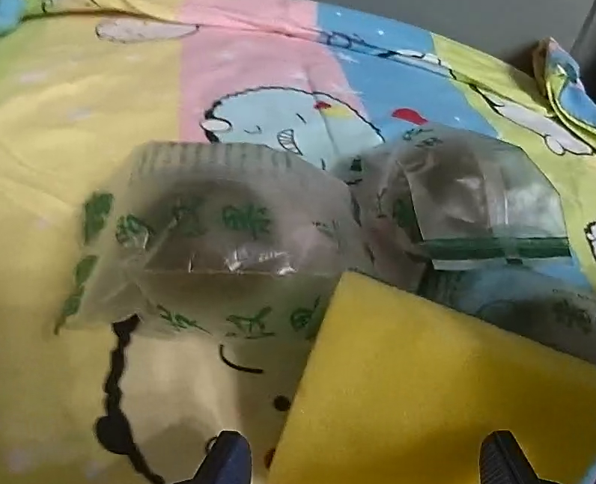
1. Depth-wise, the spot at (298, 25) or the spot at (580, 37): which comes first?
When the spot at (298, 25) and the spot at (580, 37) are compared by distance to the camera, the closer is the spot at (298, 25).
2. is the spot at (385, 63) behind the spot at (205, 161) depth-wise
yes
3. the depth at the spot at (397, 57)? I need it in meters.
In this image, the depth of the spot at (397, 57) is roughly 0.383 m.
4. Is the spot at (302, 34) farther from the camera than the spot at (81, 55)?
yes
